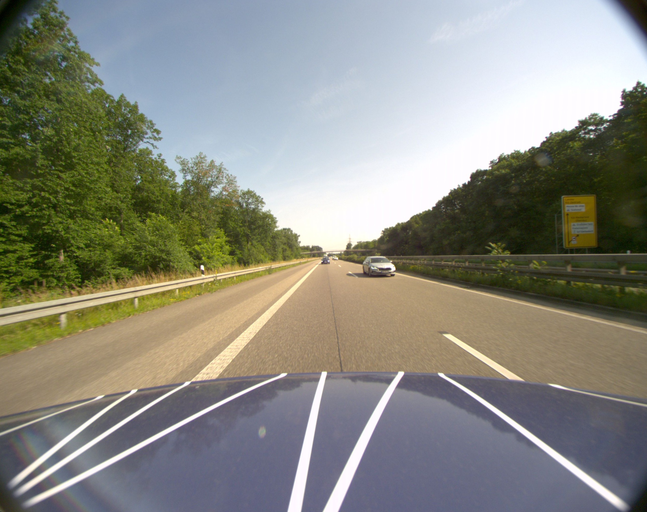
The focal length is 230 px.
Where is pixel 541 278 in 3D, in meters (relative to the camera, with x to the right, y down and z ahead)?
(7.57, 0.68, 7.94)

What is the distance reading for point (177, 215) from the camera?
5558cm

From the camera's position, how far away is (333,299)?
8.95m

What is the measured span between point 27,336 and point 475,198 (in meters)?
74.1

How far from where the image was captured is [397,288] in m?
11.0

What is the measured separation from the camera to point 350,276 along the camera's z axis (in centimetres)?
1809

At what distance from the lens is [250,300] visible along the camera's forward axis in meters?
9.09

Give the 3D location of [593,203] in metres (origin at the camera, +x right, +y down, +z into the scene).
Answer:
(24.14, -4.96, 20.41)

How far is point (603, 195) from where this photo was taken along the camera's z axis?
3300 cm

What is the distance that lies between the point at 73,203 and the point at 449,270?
107ft

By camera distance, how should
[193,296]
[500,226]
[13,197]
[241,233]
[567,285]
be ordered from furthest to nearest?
[241,233], [500,226], [13,197], [193,296], [567,285]

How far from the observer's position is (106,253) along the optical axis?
2418cm

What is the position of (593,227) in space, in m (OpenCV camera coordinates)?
(24.28, -2.82, 20.53)

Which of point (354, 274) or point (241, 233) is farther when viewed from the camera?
point (241, 233)

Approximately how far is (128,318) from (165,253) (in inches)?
1046

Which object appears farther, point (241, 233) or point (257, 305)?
point (241, 233)

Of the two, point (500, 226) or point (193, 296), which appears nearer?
point (193, 296)

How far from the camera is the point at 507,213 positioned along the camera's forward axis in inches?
1922

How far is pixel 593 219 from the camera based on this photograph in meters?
20.5

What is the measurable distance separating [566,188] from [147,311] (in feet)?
239

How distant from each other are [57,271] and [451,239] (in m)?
87.3

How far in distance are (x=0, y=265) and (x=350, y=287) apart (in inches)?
1066

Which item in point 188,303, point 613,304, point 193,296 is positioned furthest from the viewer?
point 193,296
